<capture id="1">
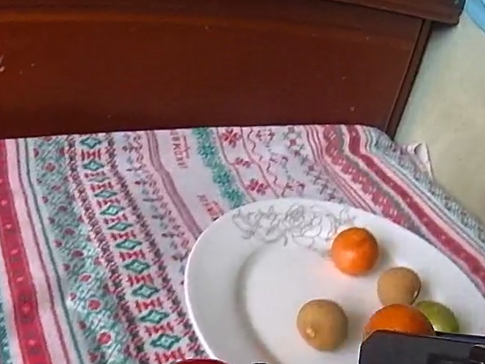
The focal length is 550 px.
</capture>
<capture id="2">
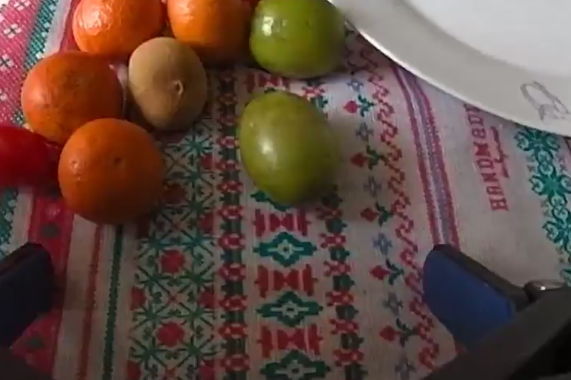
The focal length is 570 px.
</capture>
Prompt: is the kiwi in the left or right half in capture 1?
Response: right

